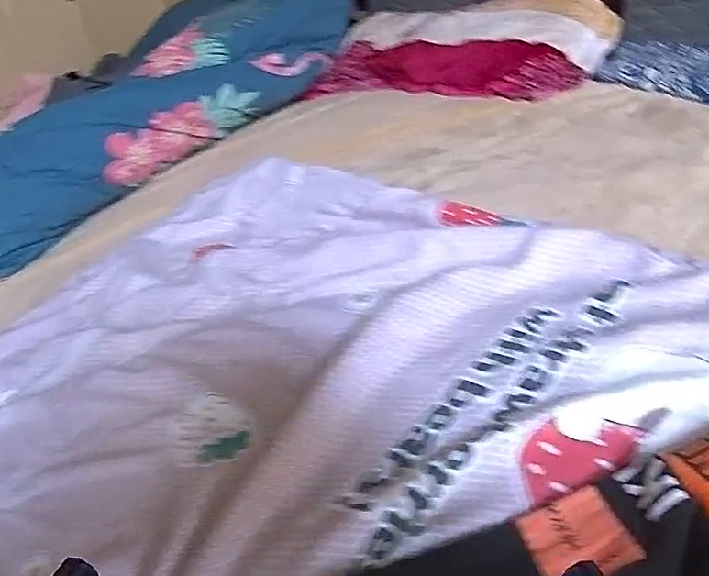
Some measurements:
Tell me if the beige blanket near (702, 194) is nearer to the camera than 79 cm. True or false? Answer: true
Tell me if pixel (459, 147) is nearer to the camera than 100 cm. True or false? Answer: true
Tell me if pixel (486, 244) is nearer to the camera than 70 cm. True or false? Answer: true
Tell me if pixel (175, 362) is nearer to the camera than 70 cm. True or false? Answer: true
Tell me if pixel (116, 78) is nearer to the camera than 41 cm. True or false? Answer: false
